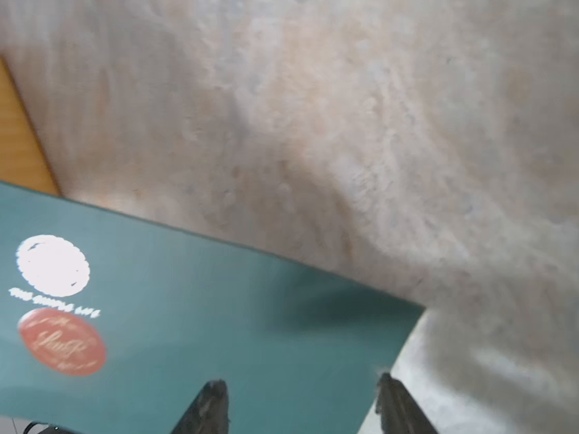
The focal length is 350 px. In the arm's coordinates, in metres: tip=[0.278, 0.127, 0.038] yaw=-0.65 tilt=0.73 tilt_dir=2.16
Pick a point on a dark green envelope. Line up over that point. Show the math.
Dark green envelope: pixel (194, 296)
Spot straight below the gripper: (358, 340)
Gap right in the picture: about -0.057 m
Gap up in the picture: about 0.004 m
Picture right, in the arm's axes = (cos(yaw), sin(yaw)) = (cos(-0.65), sin(-0.65)) = (0.796, -0.605)
Picture up, in the arm's axes = (-sin(yaw), cos(yaw)) = (0.605, 0.796)
Move = gap right * picture right + gap up * picture up = -0.057 * (0.796, -0.605) + 0.004 * (0.605, 0.796) = (-0.043, 0.038) m
Goal = tip + move = (0.278, 0.127) + (-0.043, 0.038) = (0.235, 0.165) m
Length of the move = sqrt((-0.043)^2 + 0.038^2) = 0.057 m
Already lined up (within 0.02 m)? 0.057 >= 0.02, so no
